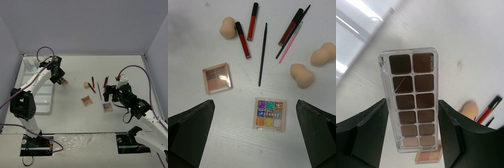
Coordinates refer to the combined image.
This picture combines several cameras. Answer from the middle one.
Projected onto the approach axis, the distance from the fingertips to the black brush at [263, 54] comes to 19 centimetres.
When the pink pencil at [290, 42] and the colourful nine-pan palette at [269, 114] are compared by distance to the fingertips, the closer is the colourful nine-pan palette.
Measured from the camera, the small peach palette at [217, 77] is 35 centimetres away.
The arm's lateral step to align the jaws with the black brush at [263, 54] is 2 centimetres right.
